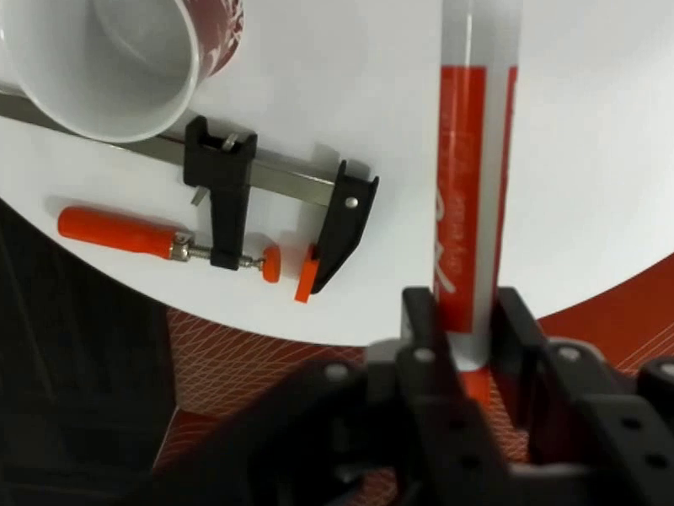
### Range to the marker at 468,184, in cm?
14.4 centimetres.

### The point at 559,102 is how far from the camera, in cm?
36.9 centimetres.

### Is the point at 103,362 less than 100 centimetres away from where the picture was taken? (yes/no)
No.

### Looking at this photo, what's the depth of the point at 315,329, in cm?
47.9 centimetres.

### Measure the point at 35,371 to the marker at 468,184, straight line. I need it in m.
1.983 metres.

